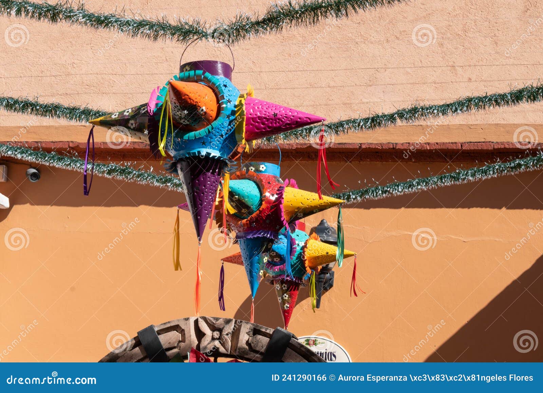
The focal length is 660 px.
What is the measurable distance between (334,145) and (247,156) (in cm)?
99

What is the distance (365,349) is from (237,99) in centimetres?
432

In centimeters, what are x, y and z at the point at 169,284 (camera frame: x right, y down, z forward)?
(-114, 99, 734)

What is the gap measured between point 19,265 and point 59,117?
3.06 metres

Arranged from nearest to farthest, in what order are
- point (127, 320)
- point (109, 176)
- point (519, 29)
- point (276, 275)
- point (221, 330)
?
1. point (221, 330)
2. point (276, 275)
3. point (109, 176)
4. point (127, 320)
5. point (519, 29)

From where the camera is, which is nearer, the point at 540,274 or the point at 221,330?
the point at 221,330

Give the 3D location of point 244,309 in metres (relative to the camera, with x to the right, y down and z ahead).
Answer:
(-0.29, 1.23, 7.16)

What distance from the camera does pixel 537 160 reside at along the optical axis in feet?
18.6

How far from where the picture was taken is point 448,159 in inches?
286

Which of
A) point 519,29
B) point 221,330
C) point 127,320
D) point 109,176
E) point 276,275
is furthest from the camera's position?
point 519,29

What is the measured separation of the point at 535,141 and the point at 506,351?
2311 millimetres

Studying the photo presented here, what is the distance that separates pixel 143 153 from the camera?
7.63m

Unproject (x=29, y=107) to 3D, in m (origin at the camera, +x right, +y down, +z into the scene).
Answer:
(-1.92, -0.70, 5.20)

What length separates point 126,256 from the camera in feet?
24.5

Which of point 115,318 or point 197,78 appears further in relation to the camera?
point 115,318

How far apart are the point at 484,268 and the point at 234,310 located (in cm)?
273

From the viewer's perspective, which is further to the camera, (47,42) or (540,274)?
(47,42)

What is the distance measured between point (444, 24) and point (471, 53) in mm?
559

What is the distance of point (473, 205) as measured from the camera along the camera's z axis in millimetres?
7246

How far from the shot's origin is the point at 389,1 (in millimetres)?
4074

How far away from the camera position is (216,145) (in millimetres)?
3295

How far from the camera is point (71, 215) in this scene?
25.2ft

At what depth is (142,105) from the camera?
3527mm
